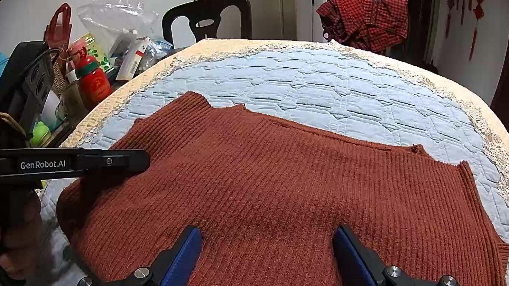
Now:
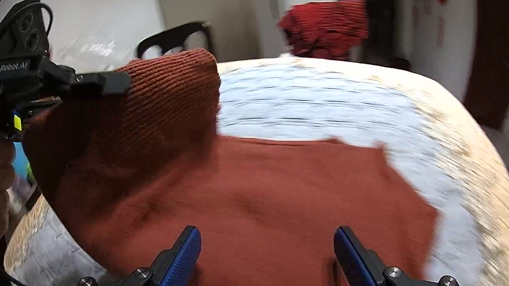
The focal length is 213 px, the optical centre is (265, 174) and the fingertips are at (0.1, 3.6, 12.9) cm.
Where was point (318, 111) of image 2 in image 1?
[385, 109]
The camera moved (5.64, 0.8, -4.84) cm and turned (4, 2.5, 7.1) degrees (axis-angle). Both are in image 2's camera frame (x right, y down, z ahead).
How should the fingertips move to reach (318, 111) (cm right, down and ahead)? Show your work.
In image 1: (385, 109)
Lens distortion: too large to triangulate
Depth by eye ≈ 29.1 cm
Right of the camera ≈ 7.7 cm
Down from the camera ≈ -9.1 cm
From the fingertips = (right, down, depth) - fingertips = (7.7, -9.1, 29.1) - (0.1, 3.6, 12.9) = (7.6, -12.7, 16.2) cm
Is that point where the fingertips would close? no
